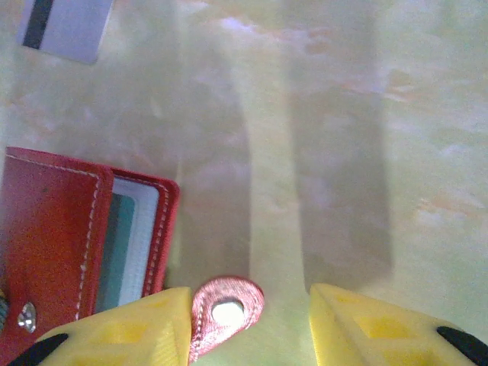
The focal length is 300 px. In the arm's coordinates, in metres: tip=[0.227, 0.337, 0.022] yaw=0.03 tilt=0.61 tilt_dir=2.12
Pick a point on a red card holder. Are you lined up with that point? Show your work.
Red card holder: at (56, 197)
Going straight down, the gripper lands at: (259, 293)
Offset right in the picture ≈ -0.055 m
Offset up in the picture ≈ 0.034 m
Picture right, in the arm's axes = (cos(yaw), sin(yaw)) = (cos(0.03), sin(0.03)) = (1.000, 0.030)
Picture up, in the arm's axes = (-sin(yaw), cos(yaw)) = (-0.030, 1.000)
Move = offset right × picture right + offset up × picture up = -0.055 × (1.000, 0.030) + 0.034 × (-0.030, 1.000) = (-0.056, 0.032) m
Goal = tip + move = (0.227, 0.337) + (-0.056, 0.032) = (0.171, 0.369) m
Length of the move = √((-0.056)² + 0.032²) = 0.064 m
Lined up (within 0.02 m)? 0.064 ≥ 0.02, so no
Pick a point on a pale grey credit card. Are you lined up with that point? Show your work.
Pale grey credit card: at (63, 28)
Going straight down, the gripper lands at: (259, 293)
Offset right in the picture ≈ -0.091 m
Offset up in the picture ≈ 0.115 m
Picture right, in the arm's axes = (cos(yaw), sin(yaw)) = (cos(0.03), sin(0.03)) = (1.000, 0.030)
Picture up, in the arm's axes = (-sin(yaw), cos(yaw)) = (-0.030, 1.000)
Move = offset right × picture right + offset up × picture up = -0.091 × (1.000, 0.030) + 0.115 × (-0.030, 1.000) = (-0.094, 0.112) m
Goal = tip + move = (0.227, 0.337) + (-0.094, 0.112) = (0.133, 0.449) m
Length of the move = √((-0.094)² + 0.112²) = 0.146 m
Lined up (within 0.02 m)? 0.146 ≥ 0.02, so no
